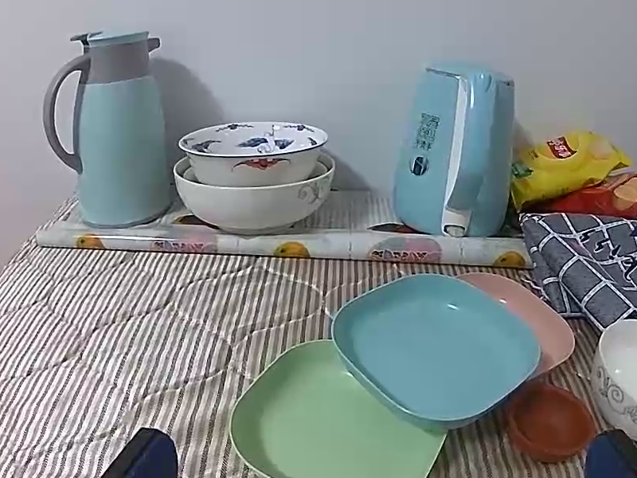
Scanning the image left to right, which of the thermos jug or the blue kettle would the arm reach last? the blue kettle
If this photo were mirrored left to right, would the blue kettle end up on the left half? yes
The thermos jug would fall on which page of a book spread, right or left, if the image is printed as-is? left
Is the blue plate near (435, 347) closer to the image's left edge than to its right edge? no
